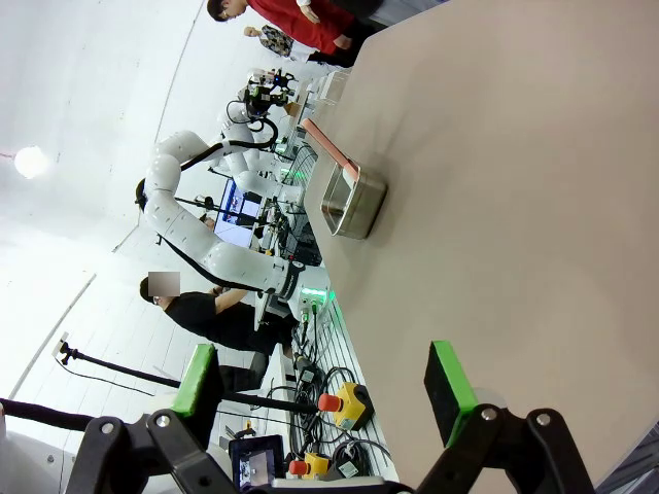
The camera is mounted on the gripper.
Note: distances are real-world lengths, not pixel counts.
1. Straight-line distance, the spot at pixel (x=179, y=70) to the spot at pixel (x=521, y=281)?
492.0 centimetres.
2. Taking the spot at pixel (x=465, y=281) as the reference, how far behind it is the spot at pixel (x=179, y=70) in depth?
370.6 centimetres.
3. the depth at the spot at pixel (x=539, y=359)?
24.3 centimetres.
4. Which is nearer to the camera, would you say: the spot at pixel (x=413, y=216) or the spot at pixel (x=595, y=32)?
The spot at pixel (x=595, y=32).
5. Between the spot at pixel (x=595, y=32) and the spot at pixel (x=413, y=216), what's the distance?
33.2 centimetres.
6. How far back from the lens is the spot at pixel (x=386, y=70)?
77.8 centimetres.
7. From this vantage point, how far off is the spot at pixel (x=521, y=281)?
28.5 centimetres.
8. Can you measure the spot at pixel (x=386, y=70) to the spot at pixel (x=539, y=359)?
73.4 centimetres.
